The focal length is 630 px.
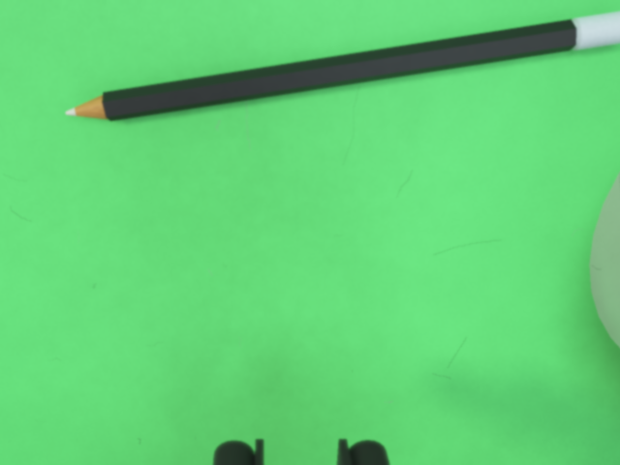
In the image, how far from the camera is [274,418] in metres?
0.212

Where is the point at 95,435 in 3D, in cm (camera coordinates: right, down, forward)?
(-7.3, 6.9, 21.0)

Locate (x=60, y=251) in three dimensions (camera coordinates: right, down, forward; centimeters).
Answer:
(-7.4, 0.6, 18.2)

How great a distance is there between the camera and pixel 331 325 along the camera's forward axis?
0.651 feet

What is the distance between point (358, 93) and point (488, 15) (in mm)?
38

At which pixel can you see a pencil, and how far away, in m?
(361, 67), 0.160 m

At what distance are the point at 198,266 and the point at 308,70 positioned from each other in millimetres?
67

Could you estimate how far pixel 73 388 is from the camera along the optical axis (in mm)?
202

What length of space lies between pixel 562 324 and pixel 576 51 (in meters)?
0.084

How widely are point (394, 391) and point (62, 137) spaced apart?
131 mm

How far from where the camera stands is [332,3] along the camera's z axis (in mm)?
160

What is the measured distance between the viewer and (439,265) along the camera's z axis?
193 mm

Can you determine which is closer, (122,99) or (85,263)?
(122,99)

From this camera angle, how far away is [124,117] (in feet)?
0.534

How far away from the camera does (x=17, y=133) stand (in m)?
0.167

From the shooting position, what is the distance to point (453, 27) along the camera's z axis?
0.165 metres
